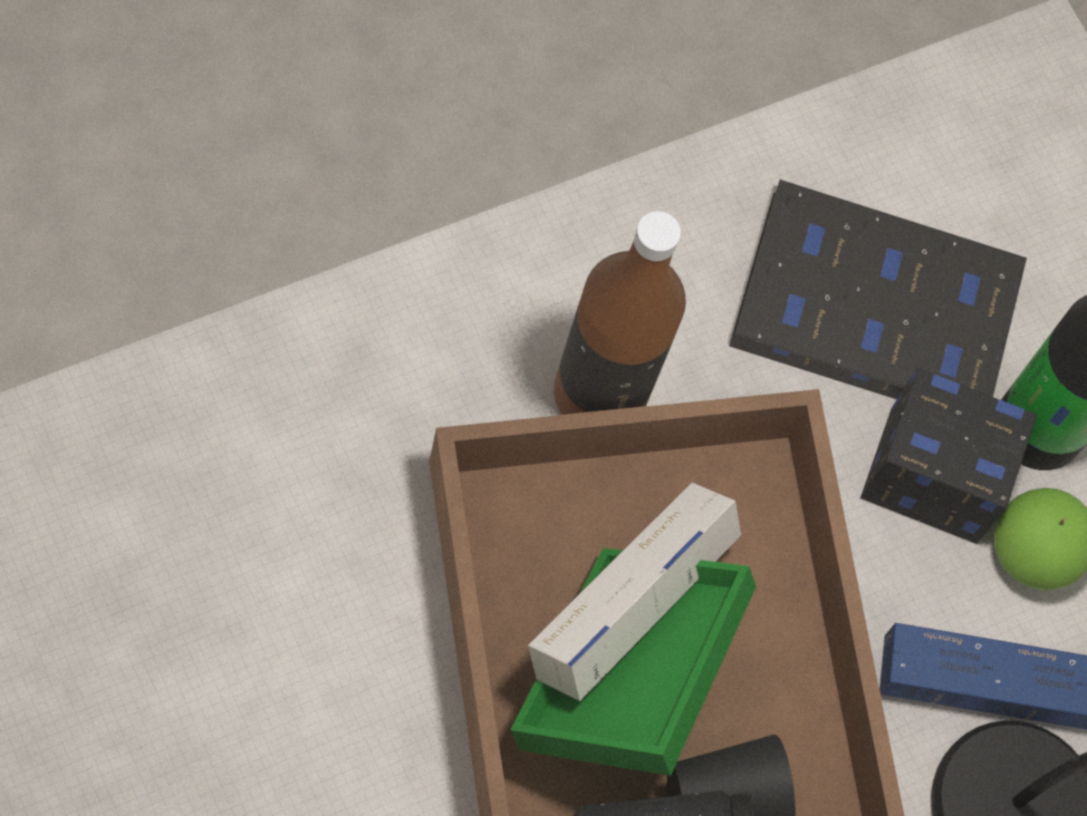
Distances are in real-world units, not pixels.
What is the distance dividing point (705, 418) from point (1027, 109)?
442 millimetres

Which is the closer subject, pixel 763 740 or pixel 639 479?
pixel 763 740

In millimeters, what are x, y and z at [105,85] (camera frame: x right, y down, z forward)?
(-483, -355, 2892)

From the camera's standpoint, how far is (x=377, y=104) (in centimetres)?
292.2

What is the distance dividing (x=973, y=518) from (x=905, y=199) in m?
0.300

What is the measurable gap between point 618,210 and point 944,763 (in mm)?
520

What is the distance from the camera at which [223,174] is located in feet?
9.414

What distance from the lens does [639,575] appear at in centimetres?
194.8

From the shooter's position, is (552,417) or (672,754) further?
(552,417)

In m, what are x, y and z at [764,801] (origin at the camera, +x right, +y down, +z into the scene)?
(0.161, 0.285, 1.905)

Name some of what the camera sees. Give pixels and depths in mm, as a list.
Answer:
- bottle (623, 324): 1891 mm
- book (875, 296): 2119 mm

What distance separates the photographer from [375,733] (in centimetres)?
196.8

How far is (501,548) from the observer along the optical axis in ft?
6.659

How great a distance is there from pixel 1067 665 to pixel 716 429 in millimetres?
324

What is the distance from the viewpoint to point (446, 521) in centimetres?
197.9

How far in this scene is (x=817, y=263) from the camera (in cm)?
212.4

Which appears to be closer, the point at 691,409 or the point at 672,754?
the point at 672,754

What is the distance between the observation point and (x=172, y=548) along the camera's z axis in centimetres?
200.3
